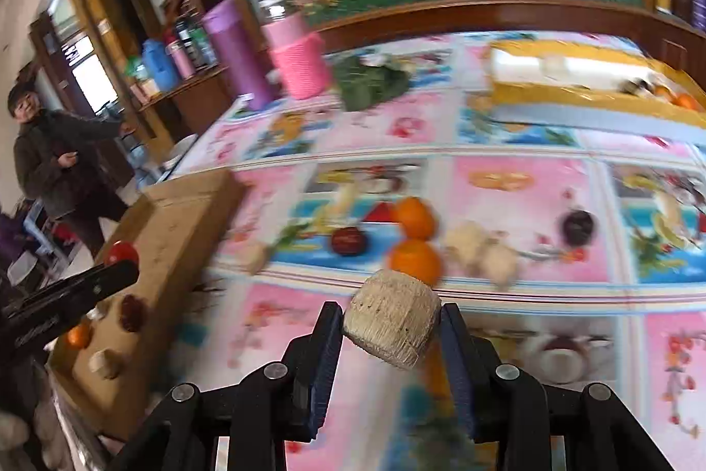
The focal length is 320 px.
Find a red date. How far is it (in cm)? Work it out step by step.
Pixel: (348, 240)
Edges: (330, 241), (368, 241)
Apparent size = 368 - 330 = 38 px
Actual size ~ 2.8 cm
Distance = focal length * actual size / apparent size = 320 * 2.8 / 38 = 23.6 cm
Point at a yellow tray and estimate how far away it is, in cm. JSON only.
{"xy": [598, 94], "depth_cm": 23.2}
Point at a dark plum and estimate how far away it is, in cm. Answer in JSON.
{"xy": [577, 227], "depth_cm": 18.3}
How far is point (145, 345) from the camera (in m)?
0.19
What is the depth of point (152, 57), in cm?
122.6
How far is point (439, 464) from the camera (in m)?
0.13
